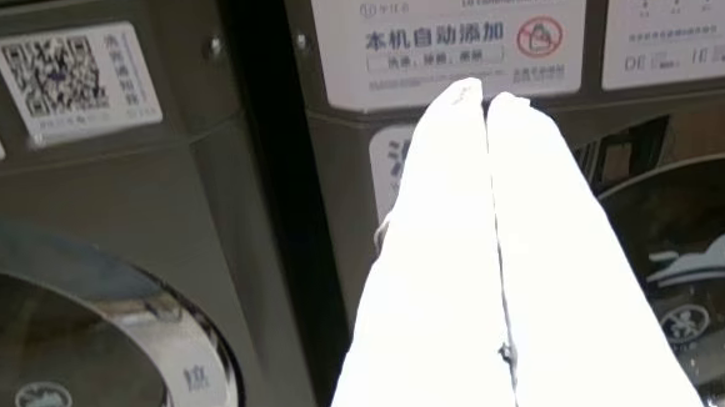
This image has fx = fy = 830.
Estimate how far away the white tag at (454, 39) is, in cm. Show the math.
Actual span ~ 19.1 cm
Opposite edges: (318, 48), (583, 31)
Span in pixels = sqrt((583 - 318)**2 + (48 - 31)**2) = 266 px
Distance from the camera = focal length * actual span / span in pixels = 830 * 19.1 / 266 = 59.6 cm
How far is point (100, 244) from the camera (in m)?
0.688
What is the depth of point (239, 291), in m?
0.756
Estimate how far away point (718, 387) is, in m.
0.926
